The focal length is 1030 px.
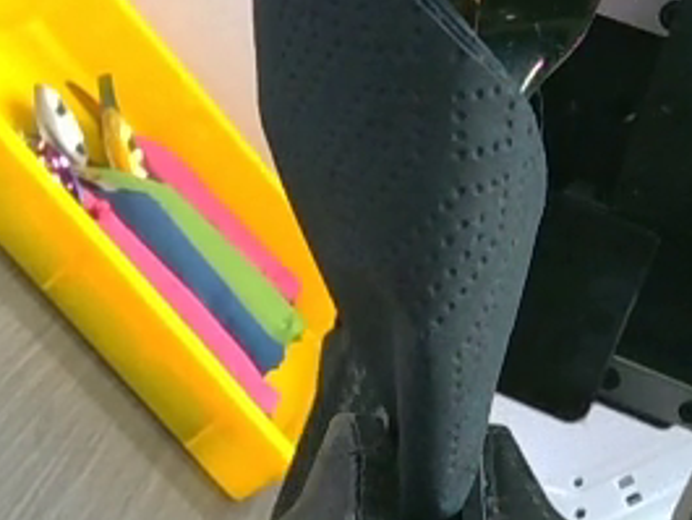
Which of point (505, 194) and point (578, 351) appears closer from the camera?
point (505, 194)

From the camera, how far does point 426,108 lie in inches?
3.82

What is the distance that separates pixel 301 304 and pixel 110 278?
0.235 m

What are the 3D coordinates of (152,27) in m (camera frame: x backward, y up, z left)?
(-0.812, 0.177, 0.146)

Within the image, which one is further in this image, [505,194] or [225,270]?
[225,270]

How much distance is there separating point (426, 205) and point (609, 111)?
0.108m

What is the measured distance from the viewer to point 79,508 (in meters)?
0.540

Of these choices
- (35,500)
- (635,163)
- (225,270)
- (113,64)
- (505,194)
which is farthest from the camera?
(113,64)

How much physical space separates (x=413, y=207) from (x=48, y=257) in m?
0.534

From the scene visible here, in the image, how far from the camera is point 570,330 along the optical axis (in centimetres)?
20.6

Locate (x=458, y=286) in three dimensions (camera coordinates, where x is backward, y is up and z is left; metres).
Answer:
(-0.103, -0.003, -0.011)

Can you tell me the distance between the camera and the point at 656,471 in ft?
2.787

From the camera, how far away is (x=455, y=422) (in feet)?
0.346

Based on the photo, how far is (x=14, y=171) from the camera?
23.11 inches

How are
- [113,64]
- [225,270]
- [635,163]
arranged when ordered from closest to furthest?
[635,163] → [225,270] → [113,64]

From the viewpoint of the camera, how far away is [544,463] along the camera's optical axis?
2.908ft

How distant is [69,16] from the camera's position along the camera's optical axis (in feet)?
2.611

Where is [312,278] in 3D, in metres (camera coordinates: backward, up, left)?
(-0.819, -0.015, 0.025)

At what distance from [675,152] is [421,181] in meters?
0.103

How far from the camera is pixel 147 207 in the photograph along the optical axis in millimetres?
711

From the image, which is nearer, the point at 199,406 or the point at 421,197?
the point at 421,197

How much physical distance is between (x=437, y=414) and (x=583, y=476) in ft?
2.695

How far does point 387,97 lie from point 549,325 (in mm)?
119
